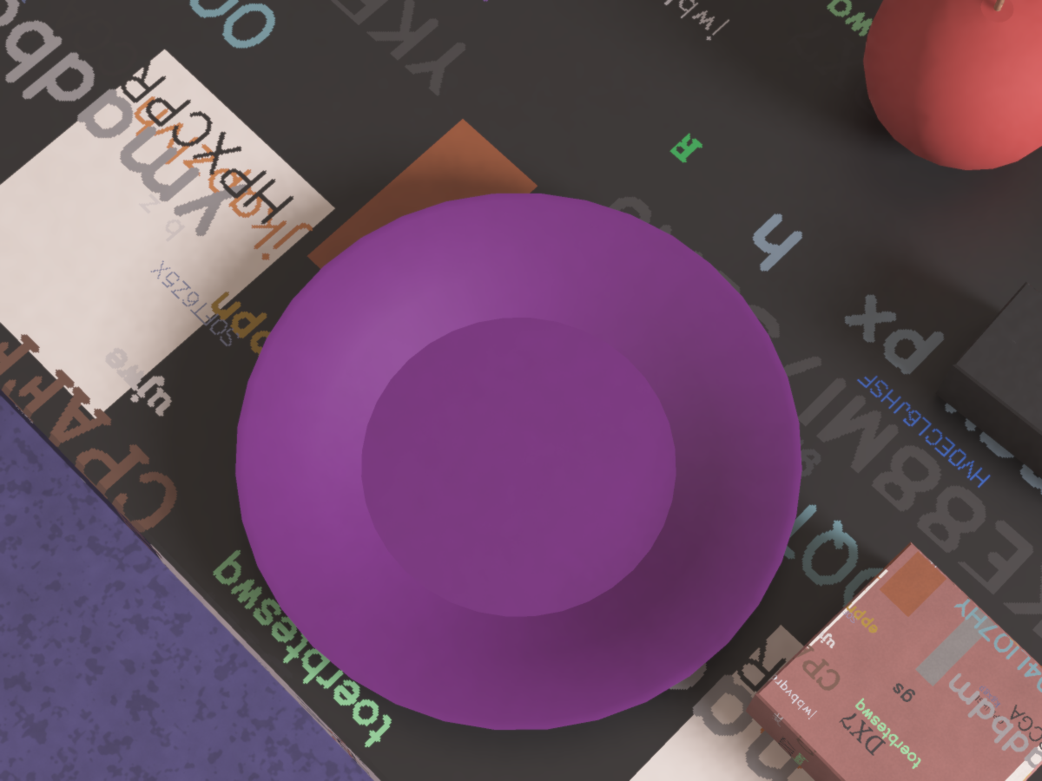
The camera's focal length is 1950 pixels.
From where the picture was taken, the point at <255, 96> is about 29.3 inches away.
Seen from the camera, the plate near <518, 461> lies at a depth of 27.1 inches.
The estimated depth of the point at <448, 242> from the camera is 27.8 inches.
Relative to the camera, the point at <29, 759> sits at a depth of 54.2 inches.
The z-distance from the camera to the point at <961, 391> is 27.0 inches.
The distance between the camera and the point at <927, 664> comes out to 25.1 inches.
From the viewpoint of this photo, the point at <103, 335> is 27.9 inches away.
